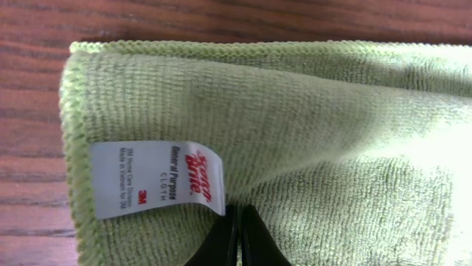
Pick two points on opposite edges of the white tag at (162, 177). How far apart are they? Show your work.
True span: about 4.3 cm
Edges: (93, 180), (222, 176)
Span in the image = sqrt((222 - 93)^2 + (180 - 176)^2) = 129 px
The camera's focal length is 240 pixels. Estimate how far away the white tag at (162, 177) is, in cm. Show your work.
Depth = focal length * true span / span in the image = 240 * 4.3 / 129 = 8.0 cm
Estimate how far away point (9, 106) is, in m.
0.081
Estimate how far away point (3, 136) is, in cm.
8.2
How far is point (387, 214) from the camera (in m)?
0.105
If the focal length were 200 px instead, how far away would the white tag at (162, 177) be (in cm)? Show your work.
Depth = focal length * true span / span in the image = 200 * 4.3 / 129 = 6.7 cm
